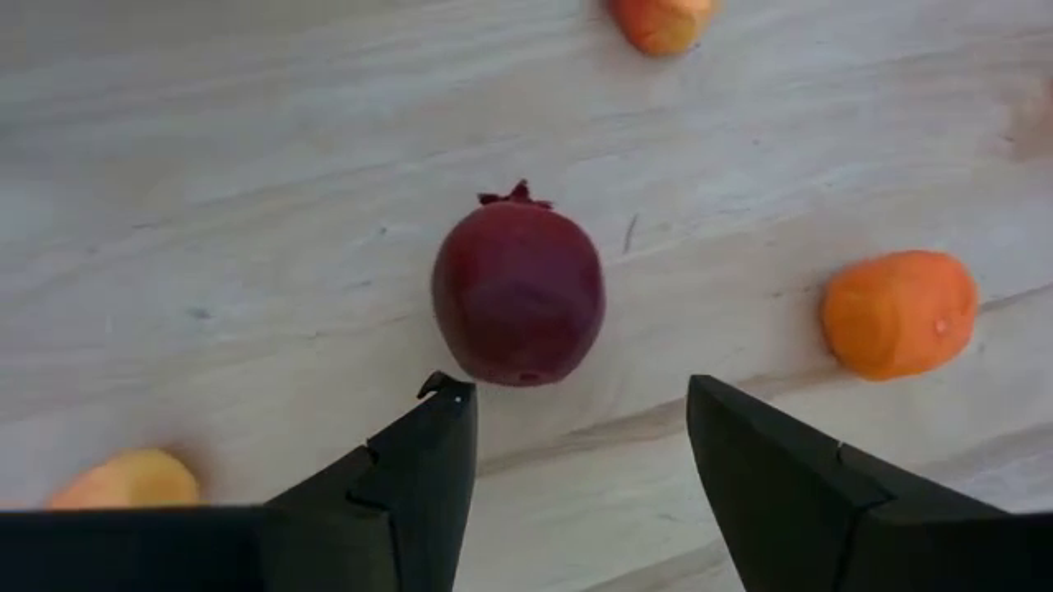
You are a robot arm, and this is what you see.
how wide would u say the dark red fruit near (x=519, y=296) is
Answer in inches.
Looks like 1.8 inches.
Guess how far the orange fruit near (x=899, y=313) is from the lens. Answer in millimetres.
I'd say 155 millimetres.
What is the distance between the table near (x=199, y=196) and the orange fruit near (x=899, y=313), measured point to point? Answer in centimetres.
~20.8 centimetres
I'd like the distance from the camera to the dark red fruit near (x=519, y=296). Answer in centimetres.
12.6 centimetres.
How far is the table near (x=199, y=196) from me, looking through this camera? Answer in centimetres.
Depth: 15.5 centimetres.
